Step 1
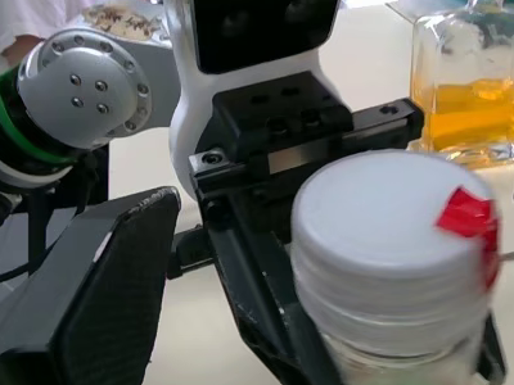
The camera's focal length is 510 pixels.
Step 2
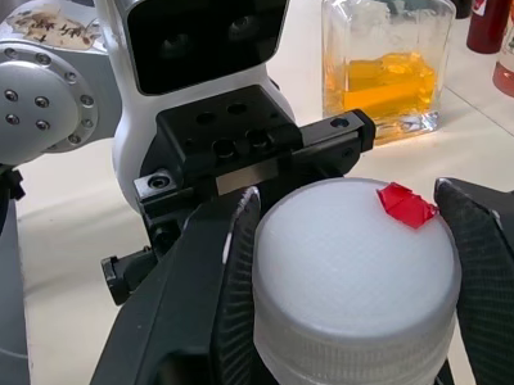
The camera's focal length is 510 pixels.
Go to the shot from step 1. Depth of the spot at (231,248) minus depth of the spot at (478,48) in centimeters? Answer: -20.6cm.
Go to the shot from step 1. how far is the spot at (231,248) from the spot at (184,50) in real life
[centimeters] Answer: 5.9cm.
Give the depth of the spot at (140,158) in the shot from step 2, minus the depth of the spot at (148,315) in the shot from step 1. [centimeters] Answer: 7.3cm.
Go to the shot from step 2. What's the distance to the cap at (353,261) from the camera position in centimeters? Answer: 8.5cm.
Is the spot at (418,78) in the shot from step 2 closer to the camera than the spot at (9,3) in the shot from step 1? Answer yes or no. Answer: Yes.
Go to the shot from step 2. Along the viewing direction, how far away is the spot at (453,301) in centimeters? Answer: 8.1cm.
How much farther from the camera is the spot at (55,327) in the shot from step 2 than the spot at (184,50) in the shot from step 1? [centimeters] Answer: 15.8cm.
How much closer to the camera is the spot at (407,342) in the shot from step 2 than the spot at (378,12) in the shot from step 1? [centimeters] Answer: 60.9cm.
